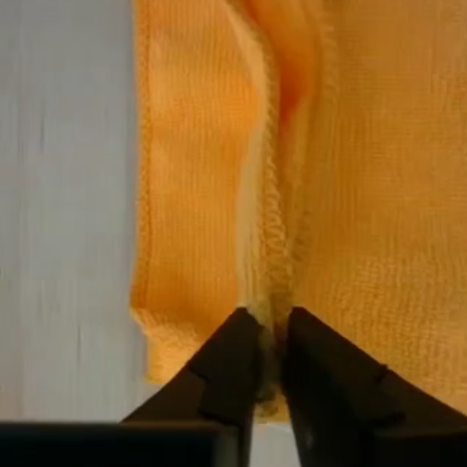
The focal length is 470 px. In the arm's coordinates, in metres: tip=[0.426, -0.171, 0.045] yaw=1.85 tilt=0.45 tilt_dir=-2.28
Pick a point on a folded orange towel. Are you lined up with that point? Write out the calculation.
Folded orange towel: pixel (451, 196)
Where the gripper would land: (287, 309)
Offset right in the picture ≈ 0.047 m
Offset up in the picture ≈ 0.032 m
Picture right, in the arm's axes = (cos(yaw), sin(yaw)) = (cos(1.85), sin(1.85)) = (-0.276, 0.961)
Picture up, in the arm's axes = (-sin(yaw), cos(yaw)) = (-0.961, -0.276)
Move = offset right × picture right + offset up × picture up = 0.047 × (-0.276, 0.961) + 0.032 × (-0.961, -0.276) = (-0.044, 0.036) m
Goal = tip + move = (0.426, -0.171) + (-0.044, 0.036) = (0.382, -0.135) m
Distance to move = √((-0.044)² + 0.036²) = 0.057 m
Lined up (within 0.02 m)? 0.057 ≥ 0.02, so no
